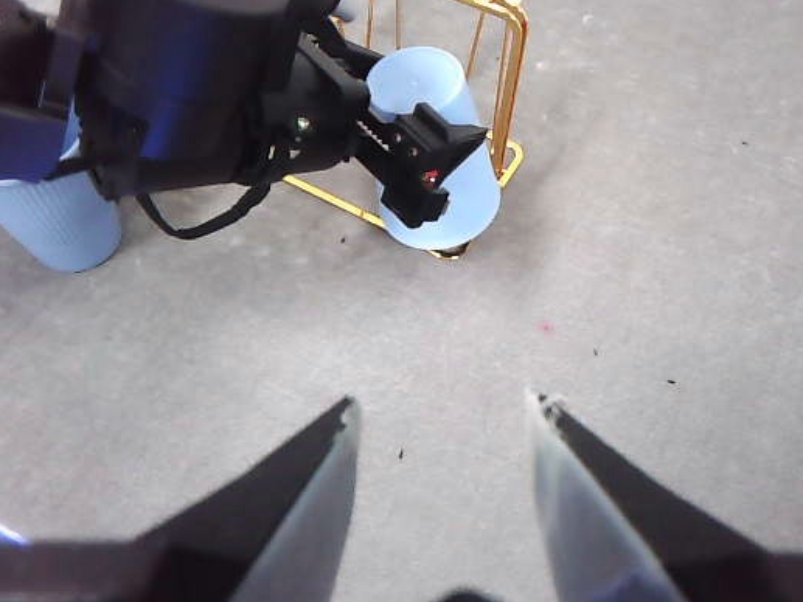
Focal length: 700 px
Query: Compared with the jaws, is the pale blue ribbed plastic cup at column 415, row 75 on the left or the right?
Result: left
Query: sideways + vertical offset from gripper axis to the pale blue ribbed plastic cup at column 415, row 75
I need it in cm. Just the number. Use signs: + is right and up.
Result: -2.2, 3.7
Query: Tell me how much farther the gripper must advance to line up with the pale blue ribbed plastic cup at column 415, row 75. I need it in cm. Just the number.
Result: 28.6
